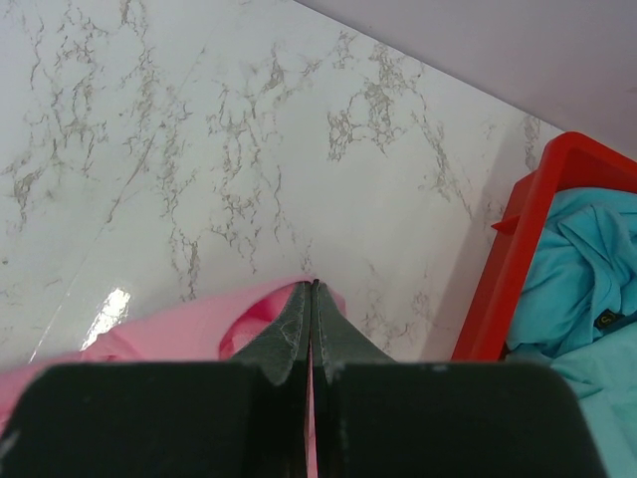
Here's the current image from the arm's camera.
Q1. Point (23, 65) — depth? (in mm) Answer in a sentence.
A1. Looking through the camera, point (23, 65) is about 334 millimetres away.

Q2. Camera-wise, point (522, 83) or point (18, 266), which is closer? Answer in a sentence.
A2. Measured from the camera, the closer of point (522, 83) and point (18, 266) is point (18, 266).

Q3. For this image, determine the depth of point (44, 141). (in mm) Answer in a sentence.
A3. The range from the camera to point (44, 141) is 324 millimetres.

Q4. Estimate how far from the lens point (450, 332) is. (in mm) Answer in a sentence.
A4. As far as I can tell, point (450, 332) is 342 millimetres from the camera.

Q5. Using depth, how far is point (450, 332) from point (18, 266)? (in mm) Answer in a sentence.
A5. In the real scene, point (450, 332) and point (18, 266) are separated by 361 millimetres, point to point.

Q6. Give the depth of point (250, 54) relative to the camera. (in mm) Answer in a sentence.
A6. The depth of point (250, 54) is 364 millimetres.

